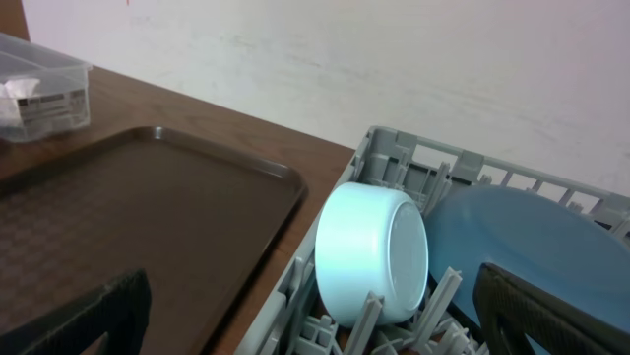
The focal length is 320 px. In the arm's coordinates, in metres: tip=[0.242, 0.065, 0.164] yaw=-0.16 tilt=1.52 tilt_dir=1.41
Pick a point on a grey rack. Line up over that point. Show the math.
Grey rack: at (384, 167)
Spot straight below the gripper: below the picture
Offset right in the picture: about 0.127 m
Offset up in the picture: about 0.378 m
Picture right, in the arm's axes = (cos(yaw), sin(yaw)) = (cos(-0.16), sin(-0.16)) = (0.987, -0.159)
Picture up, in the arm's axes = (-sin(yaw), cos(yaw)) = (0.159, 0.987)
Move = offset right * picture right + offset up * picture up = 0.127 * (0.987, -0.159) + 0.378 * (0.159, 0.987) = (0.185, 0.353) m
New position = tip + move = (0.242, 0.065) + (0.185, 0.353) = (0.427, 0.418) m
Length of the move = sqrt(0.185^2 + 0.353^2) = 0.399 m
Lined up already (within 0.02 m)? 0.399 >= 0.02, so no
